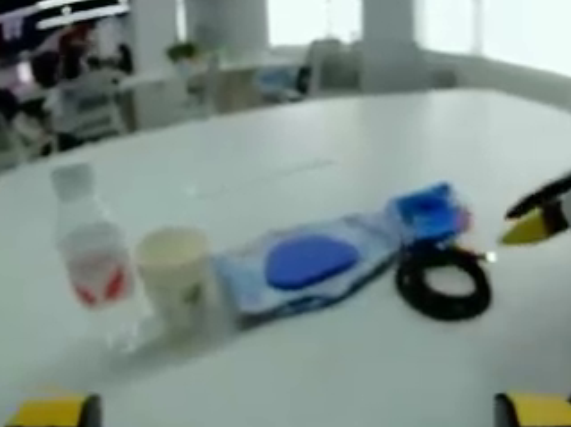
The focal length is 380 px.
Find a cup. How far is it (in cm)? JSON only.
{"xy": [172, 258], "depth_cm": 30.9}
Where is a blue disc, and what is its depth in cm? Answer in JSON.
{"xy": [303, 259], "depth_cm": 41.5}
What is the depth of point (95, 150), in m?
0.933
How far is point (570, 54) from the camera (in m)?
1.712
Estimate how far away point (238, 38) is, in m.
4.945
